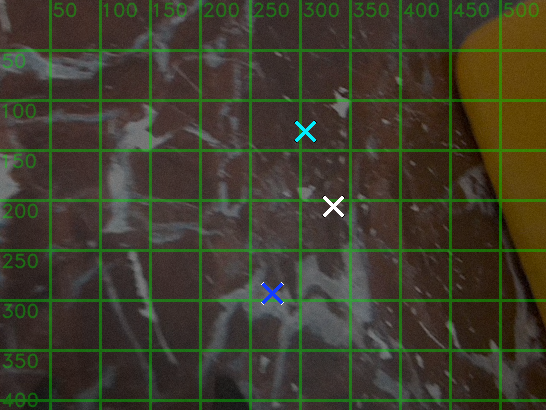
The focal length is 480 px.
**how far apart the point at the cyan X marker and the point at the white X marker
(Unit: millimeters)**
30

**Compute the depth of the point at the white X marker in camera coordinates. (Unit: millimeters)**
204

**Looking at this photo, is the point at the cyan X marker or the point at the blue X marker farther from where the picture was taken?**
point at the cyan X marker

